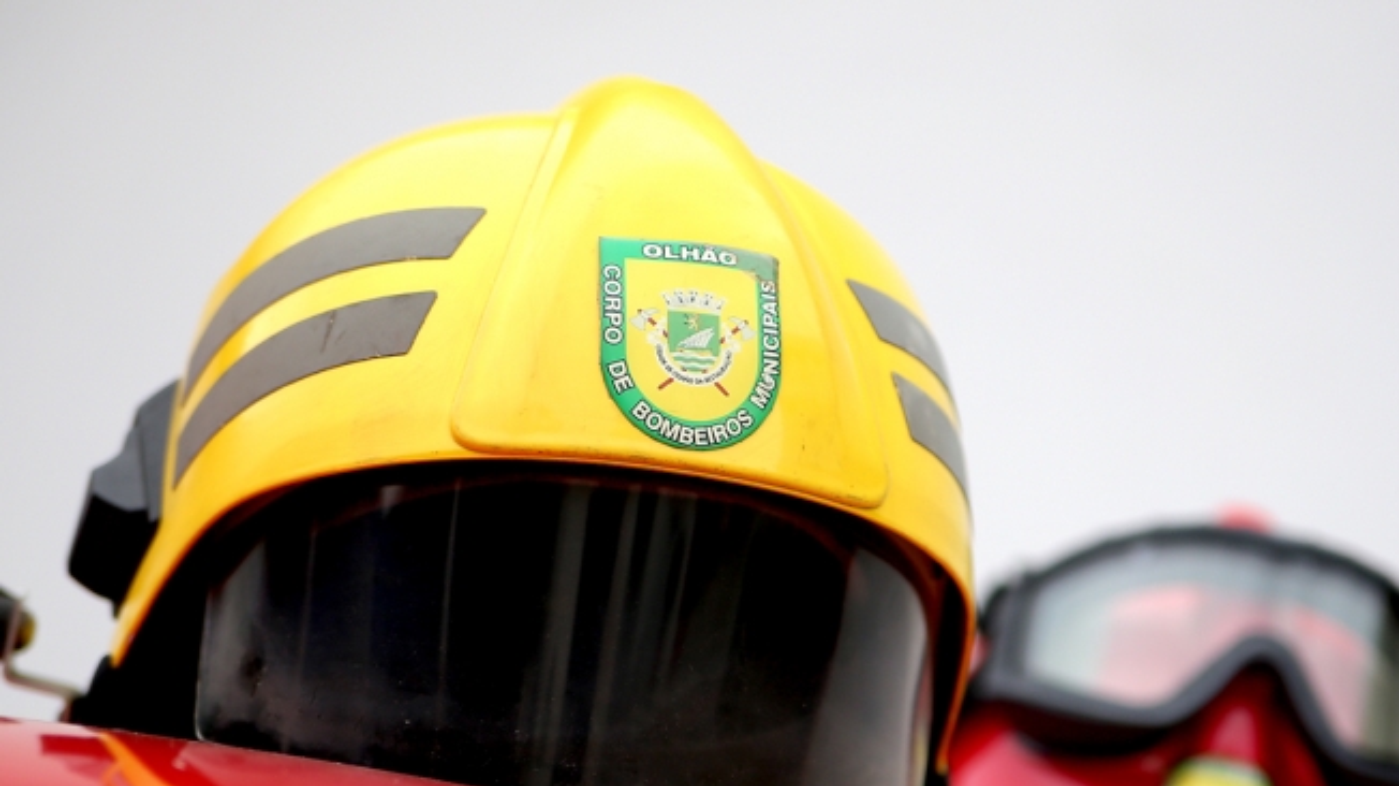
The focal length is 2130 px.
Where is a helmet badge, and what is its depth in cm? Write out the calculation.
Location: (689, 338)
Opposite edges: (644, 239), (730, 445)
Size in pixels = sqrt((730 - 644)^2 + (445 - 239)^2) = 223 px
Physical size ≈ 5.7 cm
Depth = focal length * physical size / size in pixels = 2130 * 5.7 / 223 = 54.4 cm
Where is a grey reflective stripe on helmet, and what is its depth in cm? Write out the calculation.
Location: (333, 260)
Opposite edges: (192, 351), (477, 207)
Size in pixels = sqrt((477 - 192)^2 + (351 - 207)^2) = 319 px
Physical size ≈ 8.6 cm
Depth = focal length * physical size / size in pixels = 2130 * 8.6 / 319 = 57.4 cm
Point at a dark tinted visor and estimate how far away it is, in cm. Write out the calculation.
Location: (584, 651)
Opposite edges: (211, 600), (925, 690)
Size in pixels = sqrt((925 - 211)^2 + (690 - 600)^2) = 720 px
Physical size ≈ 18.0 cm
Depth = focal length * physical size / size in pixels = 2130 * 18.0 / 720 = 53.2 cm
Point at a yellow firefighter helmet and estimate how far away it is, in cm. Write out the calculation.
Location: (561, 488)
Opposite edges: (110, 462), (966, 527)
Size in pixels = sqrt((966 - 110)^2 + (527 - 462)^2) = 858 px
Physical size ≈ 22.1 cm
Depth = focal length * physical size / size in pixels = 2130 * 22.1 / 858 = 54.9 cm
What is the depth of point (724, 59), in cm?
117.0
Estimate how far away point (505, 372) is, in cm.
53.1
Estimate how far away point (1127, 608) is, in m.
1.04
